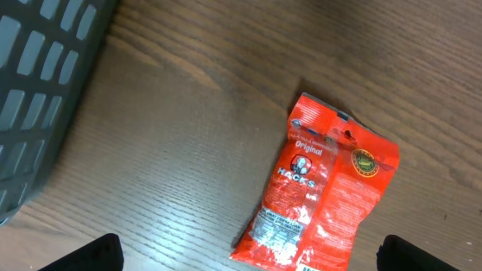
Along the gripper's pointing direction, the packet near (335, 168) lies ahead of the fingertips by 0.141 m.
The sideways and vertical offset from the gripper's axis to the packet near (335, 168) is 0.076 m to the right and 0.048 m down.
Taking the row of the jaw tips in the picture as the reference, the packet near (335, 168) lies above it.
